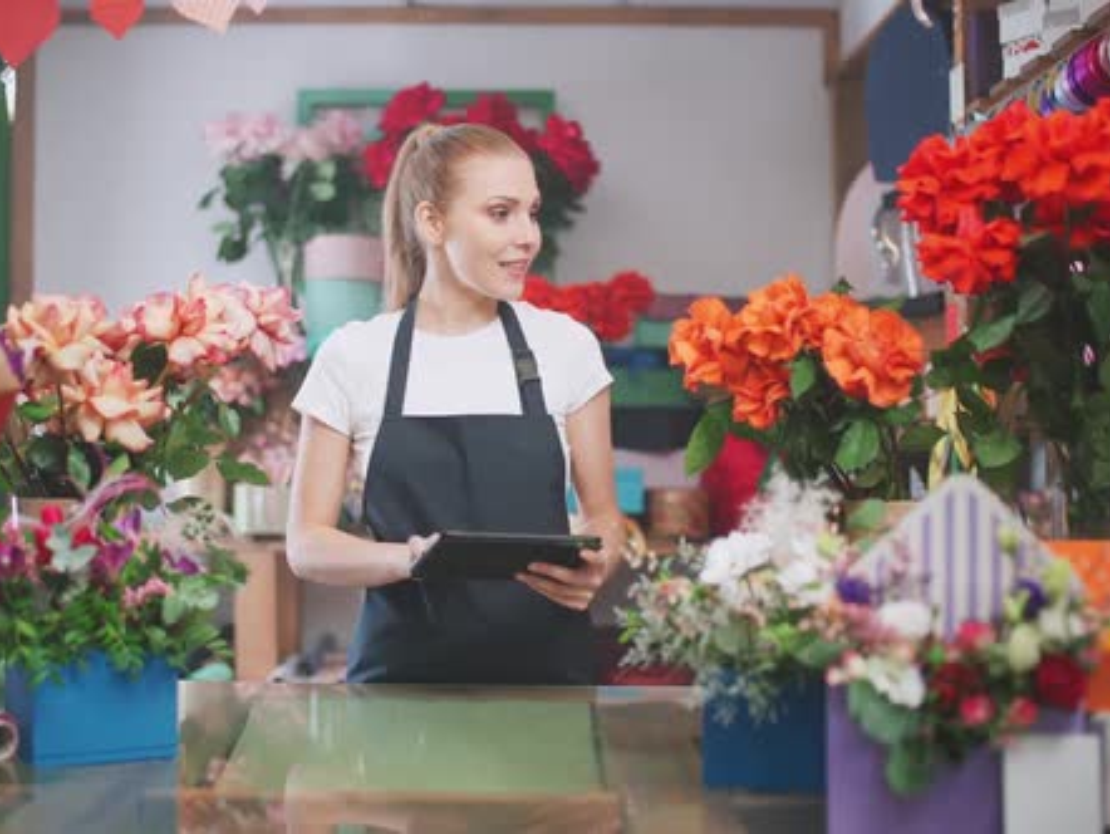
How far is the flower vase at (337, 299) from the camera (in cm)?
520.7
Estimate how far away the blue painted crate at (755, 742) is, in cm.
127.7
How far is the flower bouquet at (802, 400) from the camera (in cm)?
164.2
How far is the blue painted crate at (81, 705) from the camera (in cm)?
151.0
